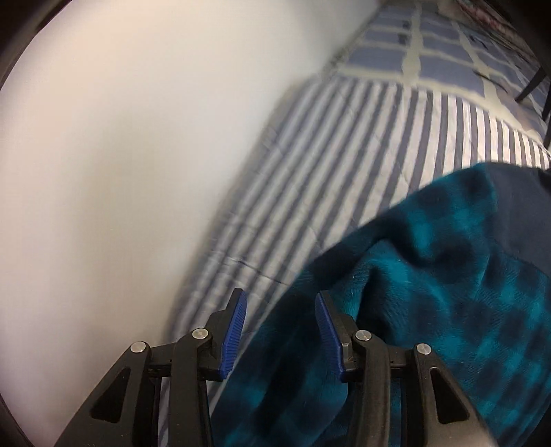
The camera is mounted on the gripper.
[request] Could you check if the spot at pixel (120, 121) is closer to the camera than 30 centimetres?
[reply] Yes.
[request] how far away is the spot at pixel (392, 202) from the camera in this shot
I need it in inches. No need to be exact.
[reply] Somewhere near 7 inches.
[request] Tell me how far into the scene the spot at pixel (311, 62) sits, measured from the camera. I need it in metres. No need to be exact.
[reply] The depth is 0.34 metres.
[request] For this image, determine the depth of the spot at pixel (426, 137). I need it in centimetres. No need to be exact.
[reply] The spot at pixel (426, 137) sits about 18 centimetres away.
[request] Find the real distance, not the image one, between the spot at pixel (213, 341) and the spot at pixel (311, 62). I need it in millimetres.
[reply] About 503 millimetres apart.
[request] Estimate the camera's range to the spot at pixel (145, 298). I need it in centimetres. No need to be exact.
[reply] Approximately 29 centimetres.
